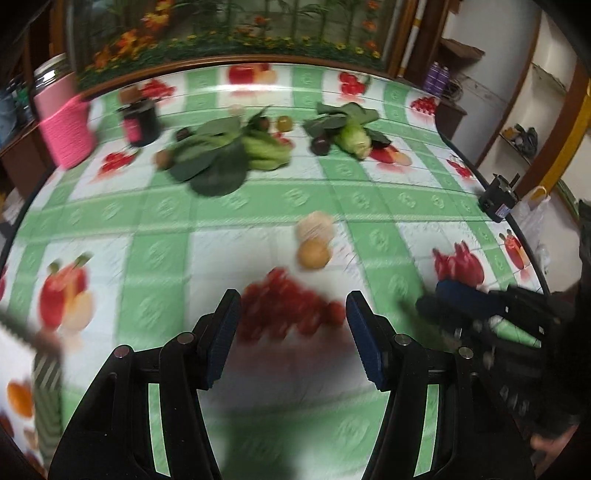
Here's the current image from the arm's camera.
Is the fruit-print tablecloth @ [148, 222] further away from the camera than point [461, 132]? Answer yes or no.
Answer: No.
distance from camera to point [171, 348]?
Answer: 6.6 cm.
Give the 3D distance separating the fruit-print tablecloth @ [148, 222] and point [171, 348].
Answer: 15.4 cm.
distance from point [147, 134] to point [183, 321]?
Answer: 26.0 cm.
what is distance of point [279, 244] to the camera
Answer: 18.4 cm.
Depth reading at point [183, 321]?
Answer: 13.6 cm.
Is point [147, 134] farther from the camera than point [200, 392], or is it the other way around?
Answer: Point [147, 134].
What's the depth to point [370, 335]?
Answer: 8.0 cm.
